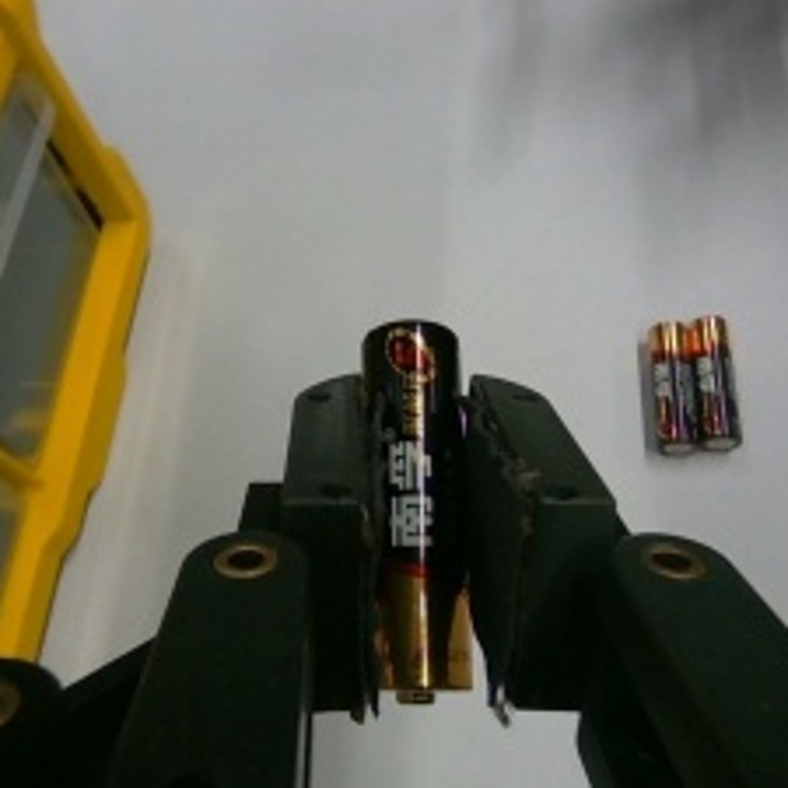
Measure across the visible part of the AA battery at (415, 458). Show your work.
Real size ~ 4.9 cm
Edge pixels: (409, 324), (427, 698)
Size in pixels = sqrt((427 - 409)**2 + (698 - 324)**2) = 374 px
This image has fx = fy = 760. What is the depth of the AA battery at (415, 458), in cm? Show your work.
Depth = focal length * real size / size in pixels = 760 * 4.9 / 374 = 10.0 cm
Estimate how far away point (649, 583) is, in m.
0.068
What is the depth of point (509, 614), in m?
0.077
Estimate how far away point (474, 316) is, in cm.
31.0
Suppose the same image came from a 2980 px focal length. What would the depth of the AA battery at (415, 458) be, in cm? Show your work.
Depth = focal length * real size / size in pixels = 2980 * 4.9 / 374 = 39.0 cm
